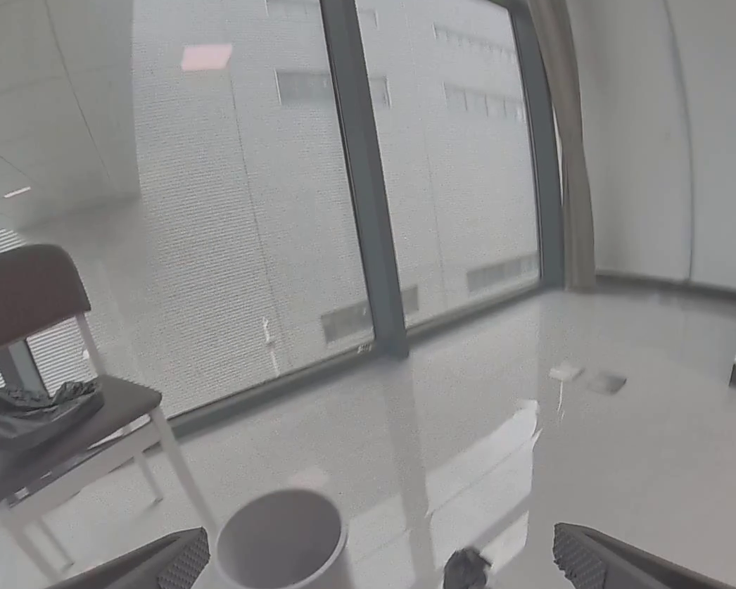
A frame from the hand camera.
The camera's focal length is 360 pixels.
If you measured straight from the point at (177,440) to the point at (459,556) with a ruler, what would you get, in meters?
Looks like 1.167 meters.

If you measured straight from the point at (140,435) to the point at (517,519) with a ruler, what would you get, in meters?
Looks like 0.812 meters.

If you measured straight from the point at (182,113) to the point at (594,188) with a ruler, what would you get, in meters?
Looks like 2.509 meters.

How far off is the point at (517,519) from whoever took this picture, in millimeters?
That's 677 millimeters.

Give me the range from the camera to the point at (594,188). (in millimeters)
Looks like 2301 millimeters.

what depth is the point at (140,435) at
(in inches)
22.8 inches from the camera.

